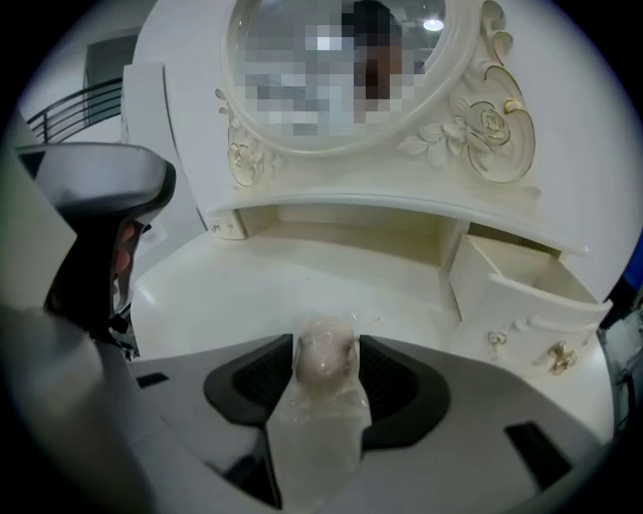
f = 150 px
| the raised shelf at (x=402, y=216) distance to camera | 0.24 m |
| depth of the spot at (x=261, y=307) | 0.17 m |
